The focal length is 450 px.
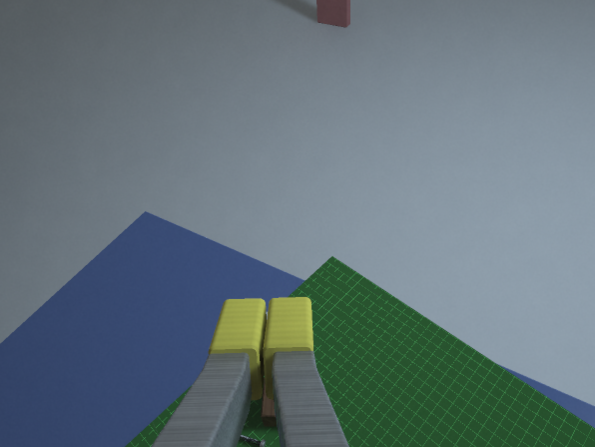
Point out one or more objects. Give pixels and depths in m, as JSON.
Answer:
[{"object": "bolt", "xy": [254, 441], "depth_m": 0.374}]

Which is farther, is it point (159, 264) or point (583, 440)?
point (159, 264)

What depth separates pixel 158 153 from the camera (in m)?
1.89

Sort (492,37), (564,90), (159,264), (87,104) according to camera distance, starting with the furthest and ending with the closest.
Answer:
(492,37), (87,104), (564,90), (159,264)

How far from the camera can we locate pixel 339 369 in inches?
16.41

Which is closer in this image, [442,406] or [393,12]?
[442,406]

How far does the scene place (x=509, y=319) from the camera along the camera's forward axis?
1242 mm

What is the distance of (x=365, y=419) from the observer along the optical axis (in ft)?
1.26

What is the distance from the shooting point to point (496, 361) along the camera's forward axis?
1163 millimetres

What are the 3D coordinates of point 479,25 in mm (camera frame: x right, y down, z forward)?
(998, -1083, 2469)

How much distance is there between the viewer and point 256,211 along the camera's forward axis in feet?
5.29

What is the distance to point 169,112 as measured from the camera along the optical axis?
2.10m

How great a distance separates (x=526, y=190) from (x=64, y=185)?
1.73 meters

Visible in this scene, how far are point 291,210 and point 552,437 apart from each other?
1.28 metres

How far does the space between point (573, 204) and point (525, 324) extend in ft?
1.78

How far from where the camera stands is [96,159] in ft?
6.21

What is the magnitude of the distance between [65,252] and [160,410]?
132.2 centimetres

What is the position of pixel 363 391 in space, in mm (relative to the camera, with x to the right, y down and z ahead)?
(59, 149, 401)
